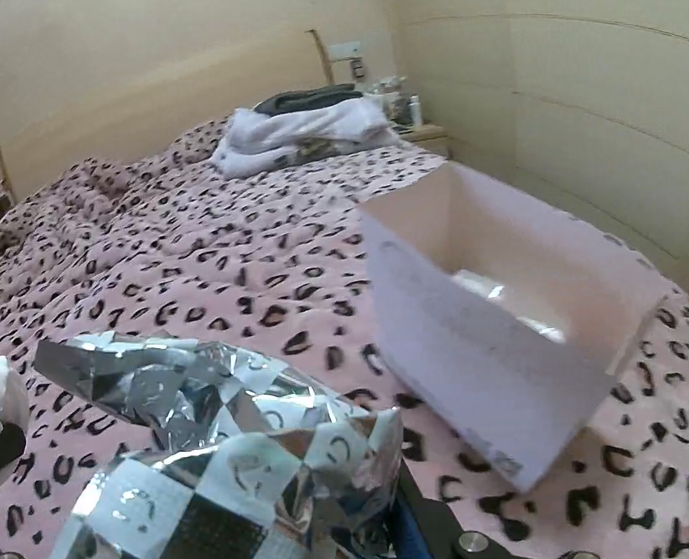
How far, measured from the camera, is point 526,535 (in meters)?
0.231

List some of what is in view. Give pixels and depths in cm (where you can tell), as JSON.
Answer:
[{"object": "wardrobe", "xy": [595, 71]}, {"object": "crumpled silver checkered foil bag", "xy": [237, 493], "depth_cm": 6.2}, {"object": "open white cardboard box", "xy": [498, 324], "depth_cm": 21.1}]

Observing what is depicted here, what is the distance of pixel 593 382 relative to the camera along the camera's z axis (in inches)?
6.80

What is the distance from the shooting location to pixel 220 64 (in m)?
1.612

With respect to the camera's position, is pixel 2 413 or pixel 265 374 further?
pixel 2 413

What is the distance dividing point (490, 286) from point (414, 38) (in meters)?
1.906

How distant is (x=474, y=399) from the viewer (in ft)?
0.878

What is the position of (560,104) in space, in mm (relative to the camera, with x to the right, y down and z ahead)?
(712, -604, 1089)

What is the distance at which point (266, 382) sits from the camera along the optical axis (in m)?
0.104

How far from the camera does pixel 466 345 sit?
0.808 feet

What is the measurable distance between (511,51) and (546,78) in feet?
0.623

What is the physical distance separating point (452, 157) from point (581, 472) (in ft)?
5.819

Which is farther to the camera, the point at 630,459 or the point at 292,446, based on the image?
the point at 630,459

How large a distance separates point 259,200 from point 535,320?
67.9cm

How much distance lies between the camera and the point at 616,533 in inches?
8.29

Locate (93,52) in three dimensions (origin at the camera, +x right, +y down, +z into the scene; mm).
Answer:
(-1083, -1135, 1377)

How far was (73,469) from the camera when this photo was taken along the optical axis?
0.306m

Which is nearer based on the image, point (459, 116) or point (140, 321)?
point (140, 321)
